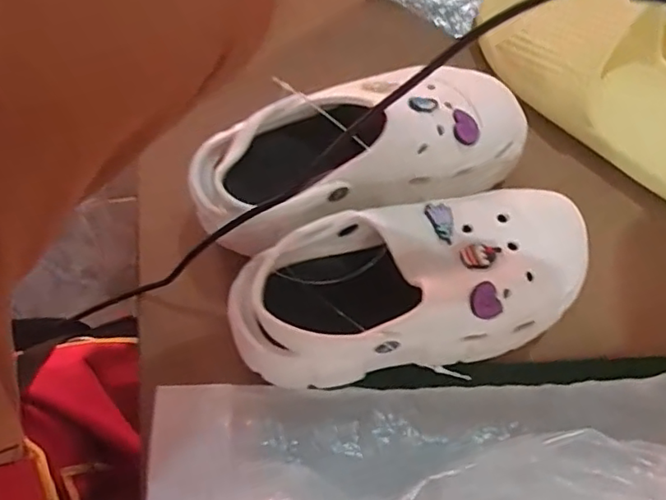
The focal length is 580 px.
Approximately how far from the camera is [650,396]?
0.405 metres

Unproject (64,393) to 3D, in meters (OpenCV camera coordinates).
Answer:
(-0.241, 0.129, 0.519)

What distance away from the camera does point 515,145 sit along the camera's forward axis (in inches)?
16.89

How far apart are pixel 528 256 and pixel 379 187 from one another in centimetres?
11.0

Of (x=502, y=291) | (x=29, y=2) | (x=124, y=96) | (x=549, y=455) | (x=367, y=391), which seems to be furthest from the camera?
(x=367, y=391)

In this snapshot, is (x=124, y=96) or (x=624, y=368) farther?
(x=624, y=368)

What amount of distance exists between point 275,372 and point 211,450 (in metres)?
0.064

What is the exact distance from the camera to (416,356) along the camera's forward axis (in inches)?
15.31

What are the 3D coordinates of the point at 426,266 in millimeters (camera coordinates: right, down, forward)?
(58, 10, 363)

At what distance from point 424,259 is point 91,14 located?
0.253 meters

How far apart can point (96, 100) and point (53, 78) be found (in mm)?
13

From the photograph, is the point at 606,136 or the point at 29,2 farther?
the point at 606,136

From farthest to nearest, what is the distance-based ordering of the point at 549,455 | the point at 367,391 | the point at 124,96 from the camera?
the point at 367,391, the point at 549,455, the point at 124,96

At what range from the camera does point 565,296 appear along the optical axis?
1.262 feet

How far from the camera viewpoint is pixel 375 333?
1.145ft

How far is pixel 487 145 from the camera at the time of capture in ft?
1.342

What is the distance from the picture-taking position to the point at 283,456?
376 mm

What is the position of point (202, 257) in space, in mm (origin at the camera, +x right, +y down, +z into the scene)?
(-98, 6, 436)

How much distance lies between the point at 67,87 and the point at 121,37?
0.066ft

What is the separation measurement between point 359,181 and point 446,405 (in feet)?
0.540

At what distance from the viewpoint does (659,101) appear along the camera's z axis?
468mm

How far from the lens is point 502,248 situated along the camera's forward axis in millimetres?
377

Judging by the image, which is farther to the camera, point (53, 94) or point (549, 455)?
point (549, 455)
